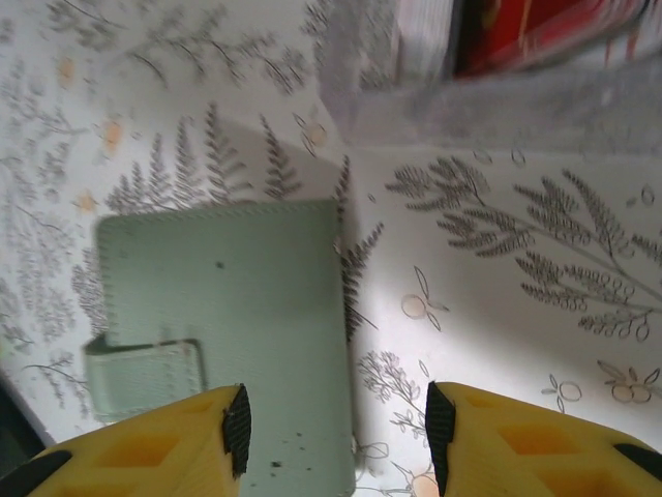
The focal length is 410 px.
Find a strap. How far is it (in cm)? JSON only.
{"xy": [131, 380], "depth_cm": 12.4}
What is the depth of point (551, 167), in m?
0.118
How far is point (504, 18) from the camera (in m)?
0.081
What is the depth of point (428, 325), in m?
0.137
